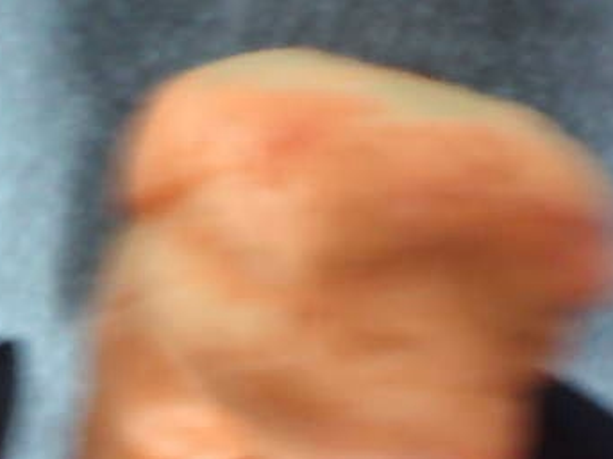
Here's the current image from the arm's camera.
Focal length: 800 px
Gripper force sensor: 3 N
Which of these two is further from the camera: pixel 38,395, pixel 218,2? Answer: Pixel 38,395.
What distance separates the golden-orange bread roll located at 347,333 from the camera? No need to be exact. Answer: 9 cm.
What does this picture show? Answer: It shows a blurred close-up of a lumpy, orange-tan object in front of a blue-grey background.
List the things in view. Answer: Lumpy orange-tan object, blue-grey background, dark shapes at the edges
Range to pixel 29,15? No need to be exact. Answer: 12 cm.
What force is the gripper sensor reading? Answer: The gripper force sensor reads 3 N.
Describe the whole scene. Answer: A blurry, rounded orange-tan object with an uneven surface fills most of the view. Behind it is a blue-grey surface with a darker area, and there are dark shapes near the lower left and lower right edges.
